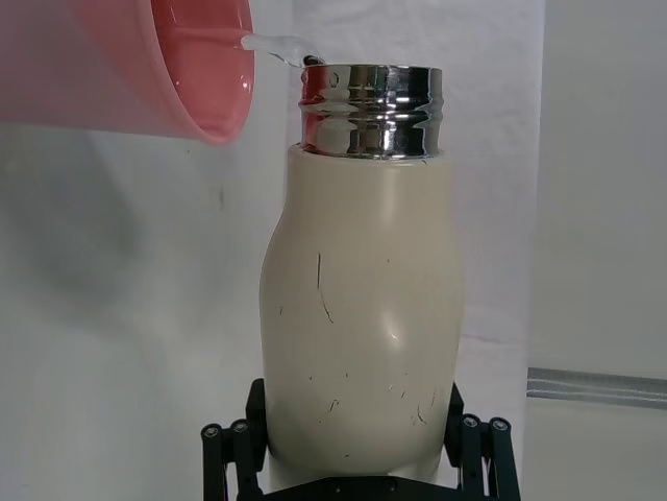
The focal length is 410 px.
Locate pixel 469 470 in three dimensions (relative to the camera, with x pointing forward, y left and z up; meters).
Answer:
(0.133, -0.043, -0.069)

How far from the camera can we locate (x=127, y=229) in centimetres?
21.2

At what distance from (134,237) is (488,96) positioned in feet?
1.497

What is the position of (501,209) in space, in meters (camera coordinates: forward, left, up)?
(0.505, -0.203, 0.059)

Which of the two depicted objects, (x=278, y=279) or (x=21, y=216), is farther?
(x=21, y=216)

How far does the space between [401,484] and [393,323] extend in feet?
0.171

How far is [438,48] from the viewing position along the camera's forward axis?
51.7cm

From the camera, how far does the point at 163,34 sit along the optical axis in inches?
5.67

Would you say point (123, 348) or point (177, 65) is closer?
point (177, 65)

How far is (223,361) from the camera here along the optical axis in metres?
0.334

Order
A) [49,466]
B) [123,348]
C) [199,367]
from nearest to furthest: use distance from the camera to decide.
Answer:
[49,466] < [123,348] < [199,367]

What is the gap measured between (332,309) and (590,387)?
773mm

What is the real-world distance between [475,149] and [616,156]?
0.376m

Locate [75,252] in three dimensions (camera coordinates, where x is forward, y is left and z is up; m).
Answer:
(0.178, 0.114, 0.002)

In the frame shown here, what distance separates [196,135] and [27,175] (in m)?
0.084

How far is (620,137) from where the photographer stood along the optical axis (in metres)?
0.709

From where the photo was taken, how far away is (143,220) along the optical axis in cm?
22.4

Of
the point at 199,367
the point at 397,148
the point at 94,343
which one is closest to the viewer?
the point at 397,148

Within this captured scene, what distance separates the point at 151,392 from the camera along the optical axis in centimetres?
23.7

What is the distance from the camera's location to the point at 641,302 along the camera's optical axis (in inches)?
27.63

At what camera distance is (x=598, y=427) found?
0.707 metres

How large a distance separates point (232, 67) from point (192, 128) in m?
0.046

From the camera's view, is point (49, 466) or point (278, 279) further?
point (49, 466)
